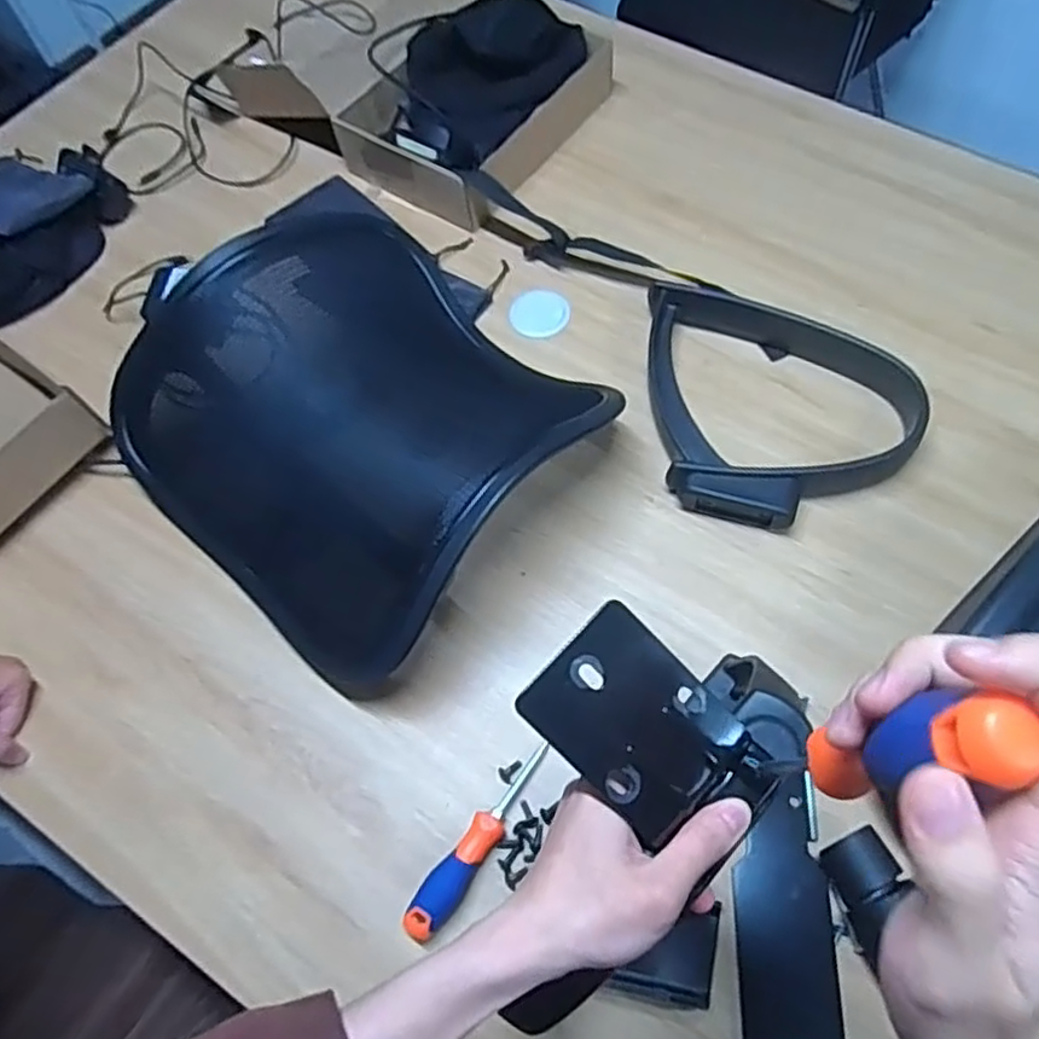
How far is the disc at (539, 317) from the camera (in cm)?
86.8
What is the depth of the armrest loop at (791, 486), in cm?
79.1
